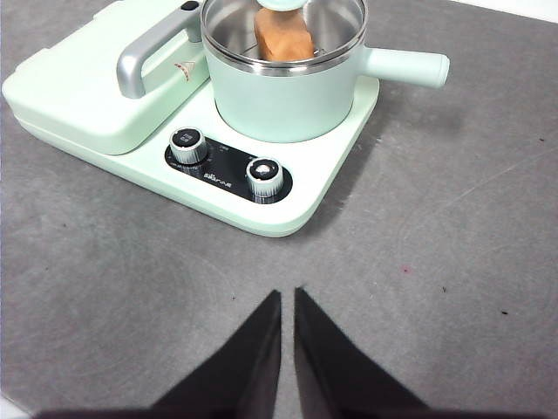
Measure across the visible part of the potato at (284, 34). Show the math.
Actual size ≈ 5.5 cm
Endpoints: (255, 34), (309, 34)
Apparent size = 309 − 255 = 54 px
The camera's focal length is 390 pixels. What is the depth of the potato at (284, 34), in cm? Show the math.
Depth = focal length × actual size ÷ apparent size = 390 × 5.5 ÷ 54 = 39.7 cm
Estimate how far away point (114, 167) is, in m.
0.396
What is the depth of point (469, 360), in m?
0.329
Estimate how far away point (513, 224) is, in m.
0.407
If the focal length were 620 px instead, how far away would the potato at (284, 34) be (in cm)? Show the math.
Depth = focal length × actual size ÷ apparent size = 620 × 5.5 ÷ 54 = 63.1 cm
